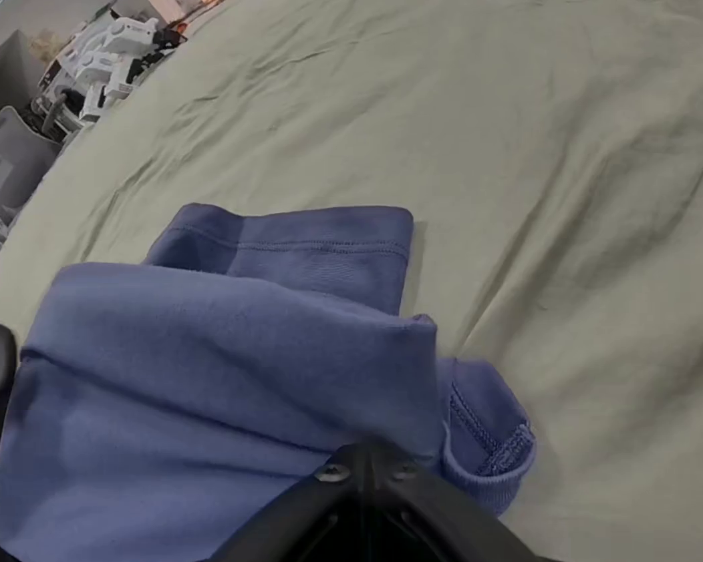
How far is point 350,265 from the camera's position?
154 mm

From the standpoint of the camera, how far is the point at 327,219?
0.561 ft

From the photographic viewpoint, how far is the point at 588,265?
0.363 feet

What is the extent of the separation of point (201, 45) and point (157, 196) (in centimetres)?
49.4

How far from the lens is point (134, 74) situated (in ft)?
2.536

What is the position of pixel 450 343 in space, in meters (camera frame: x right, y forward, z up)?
(0.033, 0.123, -0.021)

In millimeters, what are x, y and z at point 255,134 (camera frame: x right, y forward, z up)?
(-70, 255, 105)

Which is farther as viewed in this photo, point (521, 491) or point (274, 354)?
point (274, 354)

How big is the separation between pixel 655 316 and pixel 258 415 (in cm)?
13.3

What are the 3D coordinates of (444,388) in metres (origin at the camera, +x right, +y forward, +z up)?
(0.028, 0.110, -0.033)

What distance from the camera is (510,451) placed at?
9.5cm

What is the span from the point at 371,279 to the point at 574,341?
0.078 meters

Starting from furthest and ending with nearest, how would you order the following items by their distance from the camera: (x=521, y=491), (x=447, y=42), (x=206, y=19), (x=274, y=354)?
(x=206, y=19) → (x=447, y=42) → (x=274, y=354) → (x=521, y=491)

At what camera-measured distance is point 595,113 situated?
13.4cm

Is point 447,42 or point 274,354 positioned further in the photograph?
point 447,42

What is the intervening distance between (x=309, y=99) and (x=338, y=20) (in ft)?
0.489

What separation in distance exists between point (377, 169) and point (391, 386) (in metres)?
0.109

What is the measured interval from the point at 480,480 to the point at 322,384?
2.11 inches

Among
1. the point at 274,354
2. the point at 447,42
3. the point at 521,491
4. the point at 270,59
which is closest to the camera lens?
the point at 521,491

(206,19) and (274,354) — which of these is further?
(206,19)

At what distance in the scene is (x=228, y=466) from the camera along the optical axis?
120 millimetres

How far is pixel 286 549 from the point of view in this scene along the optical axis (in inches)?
2.52

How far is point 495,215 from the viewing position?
13.6 cm
